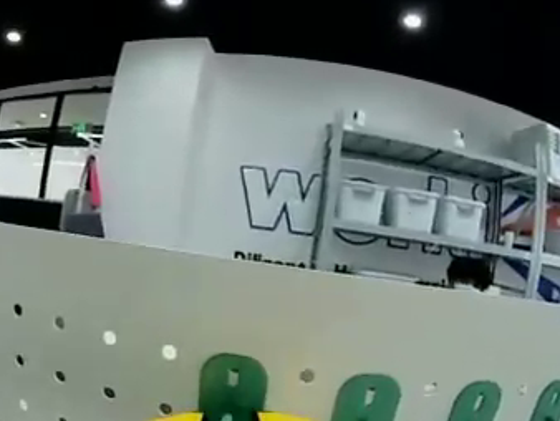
Operator: Let me know the depth of the green hook @ 231,396. (in feet) Digits only.
Robot: 0.4
Operator: For this image, determine the depth of the pegboard @ 27,338. (in feet) Digits only.
Robot: 0.4
Operator: Along the viewing direction, how far away is the spot at 310,333 in feet? Digits only.
Robot: 0.4
Operator: depth of the spot at 275,151
(in feet) Digits only.
Robot: 8.5
Operator: what is distance of the spot at 174,53 to the camera
(in feet) Digits only.
Robot: 8.0
Operator: Could you estimate how far the spot at 421,130 is from the camera in feet? Digits only.
Robot: 8.6
Operator: Work out how far the spot at 247,252 is from the camera's viewpoint. (in feet) Digits only.
Robot: 8.3
Operator: Report the point-to-point distance between the pegboard @ 27,338 and the green hook @ 231,396. (in feet) Digits only.
Robot: 0.3
